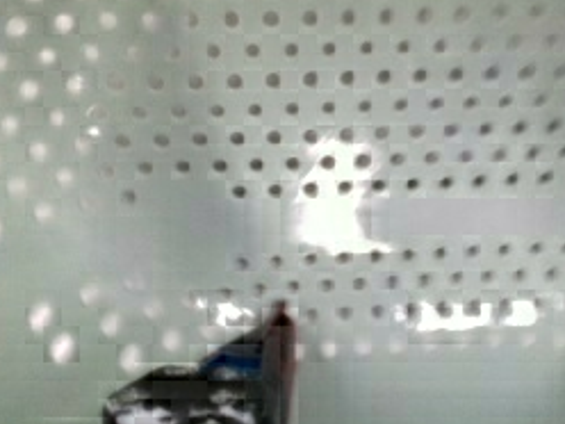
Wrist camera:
**Question:** Need to know the nearer one: the strainer seen at x=338, y=137 or the point at x=247, y=418.
**Answer:** point at x=247, y=418

**Question:** Distance of the point at x=78, y=297 from the lens (centimetres)? Number only.
**Answer:** 21

**Question:** At what distance from the camera does the point at x=263, y=144 appear (centimetres)? Number only.
**Answer:** 20

**Question:** what depth is the point at x=265, y=74 at
Use centimetres. Number only.
**Answer:** 20

